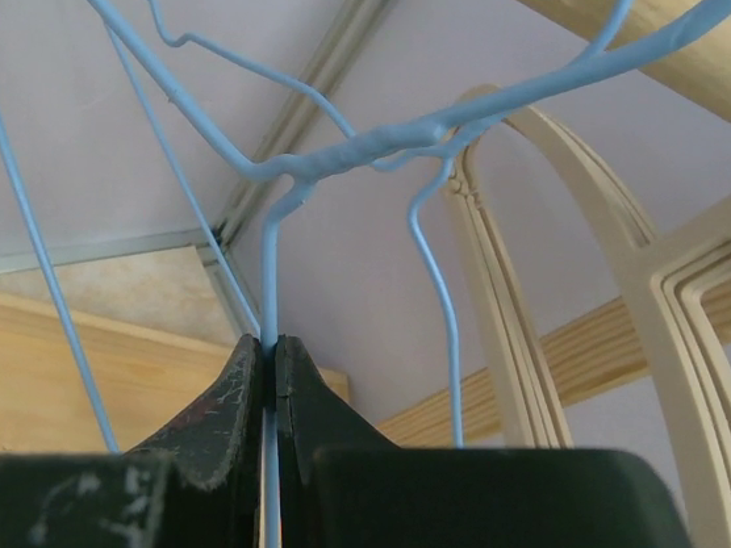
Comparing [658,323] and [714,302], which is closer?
[658,323]

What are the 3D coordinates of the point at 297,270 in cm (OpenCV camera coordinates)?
(-8.8, -0.5, 72.0)

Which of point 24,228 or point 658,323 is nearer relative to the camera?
point 658,323

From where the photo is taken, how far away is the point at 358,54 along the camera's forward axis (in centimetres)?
58.9

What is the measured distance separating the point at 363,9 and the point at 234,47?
0.130 metres

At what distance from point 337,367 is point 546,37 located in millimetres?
422

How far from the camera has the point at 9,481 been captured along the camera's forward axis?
0.099 feet

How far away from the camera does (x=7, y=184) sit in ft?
1.710

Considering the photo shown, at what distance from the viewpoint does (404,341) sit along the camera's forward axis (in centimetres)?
62.1

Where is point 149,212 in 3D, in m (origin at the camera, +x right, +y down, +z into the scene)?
(-0.271, -0.077, 0.681)

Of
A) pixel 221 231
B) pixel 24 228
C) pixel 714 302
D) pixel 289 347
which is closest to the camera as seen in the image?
pixel 289 347

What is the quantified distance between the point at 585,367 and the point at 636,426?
0.117 meters

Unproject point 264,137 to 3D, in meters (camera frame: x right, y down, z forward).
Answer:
(-0.123, -0.165, 0.675)

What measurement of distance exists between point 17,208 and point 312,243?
1.089ft

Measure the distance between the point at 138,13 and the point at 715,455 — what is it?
48.3 cm

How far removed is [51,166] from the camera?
1.751 ft

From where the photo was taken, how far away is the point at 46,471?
31 millimetres

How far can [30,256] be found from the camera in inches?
23.89

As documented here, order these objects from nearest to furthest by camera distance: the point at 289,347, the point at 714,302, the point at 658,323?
the point at 289,347
the point at 658,323
the point at 714,302

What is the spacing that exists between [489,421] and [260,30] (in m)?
0.408

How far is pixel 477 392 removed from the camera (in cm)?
44.9

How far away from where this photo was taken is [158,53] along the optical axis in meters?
0.491

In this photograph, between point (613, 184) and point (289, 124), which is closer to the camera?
point (613, 184)
